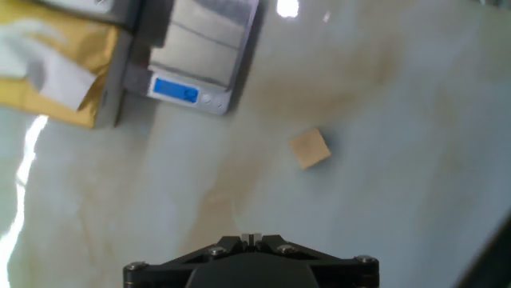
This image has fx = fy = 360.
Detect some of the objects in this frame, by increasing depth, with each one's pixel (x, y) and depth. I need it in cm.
- white tissue: [57, 78], 29.6 cm
- yellow tissue package: [101, 50], 30.9 cm
- small wooden cube: [310, 148], 34.8 cm
- silver digital scale: [197, 66], 35.0 cm

